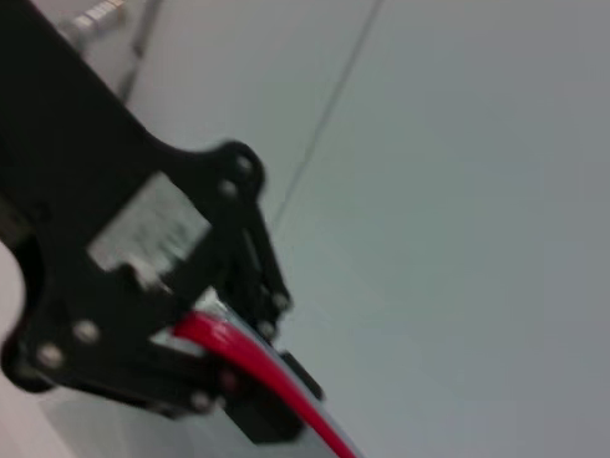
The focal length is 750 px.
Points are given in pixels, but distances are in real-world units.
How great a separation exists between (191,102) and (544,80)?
277 mm

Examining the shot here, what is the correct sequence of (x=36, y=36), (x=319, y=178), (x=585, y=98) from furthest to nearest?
(x=319, y=178) > (x=585, y=98) > (x=36, y=36)

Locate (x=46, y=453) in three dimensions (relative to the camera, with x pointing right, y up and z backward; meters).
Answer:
(-0.103, -0.089, -0.305)

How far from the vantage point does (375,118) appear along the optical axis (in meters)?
0.401

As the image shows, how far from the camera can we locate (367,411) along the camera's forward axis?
40.3 centimetres

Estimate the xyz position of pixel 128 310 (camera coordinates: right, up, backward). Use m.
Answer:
(-0.029, -0.014, -0.127)

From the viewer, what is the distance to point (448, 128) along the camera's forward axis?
1.194 ft

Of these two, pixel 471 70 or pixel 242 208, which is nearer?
pixel 242 208

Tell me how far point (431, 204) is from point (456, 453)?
0.120 meters

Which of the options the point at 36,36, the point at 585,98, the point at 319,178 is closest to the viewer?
the point at 36,36

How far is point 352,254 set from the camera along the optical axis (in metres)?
0.412

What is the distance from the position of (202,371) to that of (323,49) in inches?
12.78

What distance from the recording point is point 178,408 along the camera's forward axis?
0.424ft

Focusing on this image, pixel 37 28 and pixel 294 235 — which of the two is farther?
pixel 294 235

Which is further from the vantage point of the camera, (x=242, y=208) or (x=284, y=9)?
(x=284, y=9)

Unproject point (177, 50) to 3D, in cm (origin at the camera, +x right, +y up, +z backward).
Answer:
(-9.2, 12.9, -54.4)

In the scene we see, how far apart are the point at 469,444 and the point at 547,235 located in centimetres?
10.6

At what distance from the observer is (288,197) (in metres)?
0.452

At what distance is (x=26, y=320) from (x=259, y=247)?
0.141ft

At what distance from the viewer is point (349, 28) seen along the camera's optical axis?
0.414 metres

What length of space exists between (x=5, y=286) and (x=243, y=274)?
0.259 m

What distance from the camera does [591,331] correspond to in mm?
313

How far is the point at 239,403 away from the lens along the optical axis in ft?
0.446
